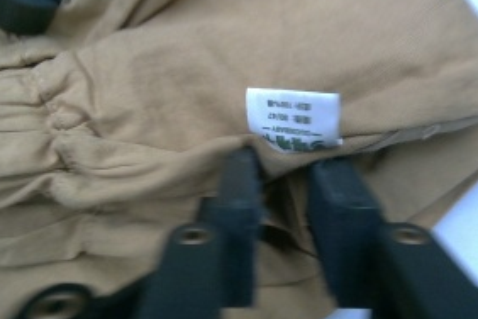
Question: How long is the white label located at (294, 121) from one end to the other? Answer in centimeters. Just the number.
Answer: 2.3

